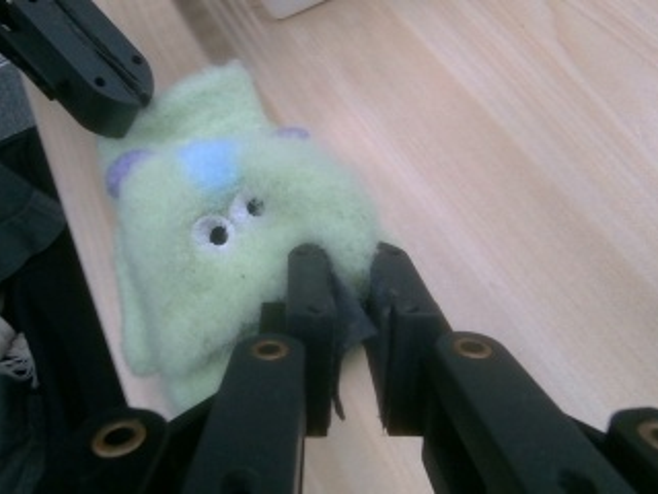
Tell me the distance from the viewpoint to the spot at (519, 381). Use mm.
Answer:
Estimated at 63 millimeters.
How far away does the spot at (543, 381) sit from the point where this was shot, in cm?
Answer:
The spot at (543, 381) sits about 15.9 centimeters away.
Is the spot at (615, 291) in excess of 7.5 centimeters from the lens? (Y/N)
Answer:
Y
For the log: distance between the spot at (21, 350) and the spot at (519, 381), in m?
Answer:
Somewhere around 0.319 meters.
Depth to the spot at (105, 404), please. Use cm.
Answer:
Approximately 26.3 centimeters.
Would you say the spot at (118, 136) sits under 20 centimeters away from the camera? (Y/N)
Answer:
Y
